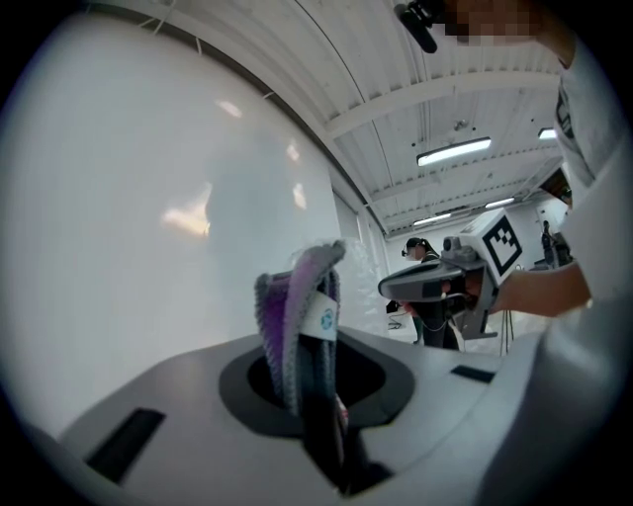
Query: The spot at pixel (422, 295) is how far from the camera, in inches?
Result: 5.9 inches
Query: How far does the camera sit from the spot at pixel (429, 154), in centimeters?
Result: 145.9 centimeters
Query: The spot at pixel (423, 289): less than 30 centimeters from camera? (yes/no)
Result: Yes
